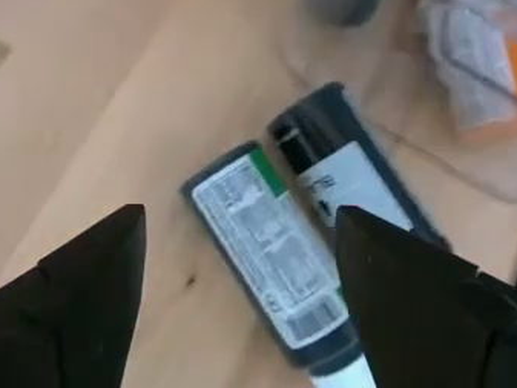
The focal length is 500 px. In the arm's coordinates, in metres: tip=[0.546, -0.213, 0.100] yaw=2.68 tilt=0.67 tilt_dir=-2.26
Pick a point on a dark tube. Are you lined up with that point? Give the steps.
Dark tube: at (273, 243)
Where the gripper would land if lowered vertically: (177, 260)
Error right in the image: about 0.030 m
Error up in the image: about 0.004 m
Image right, in the arm's axes = (cos(yaw), sin(yaw)) = (cos(2.68), sin(2.68)) = (-0.895, 0.445)
Image up, in the arm's axes = (-sin(yaw), cos(yaw)) = (-0.445, -0.895)
Move = error right * image right + error up * image up = 0.030 * (-0.895, 0.445) + 0.004 * (-0.445, -0.895) = (-0.029, 0.010) m
Target = tip + move = (0.546, -0.213) + (-0.029, 0.010) = (0.517, -0.203) m
Length of the move = sqrt((-0.029)^2 + 0.010^2) = 0.031 m
Lined up (within 0.02 m)? 0.031 >= 0.02, so no
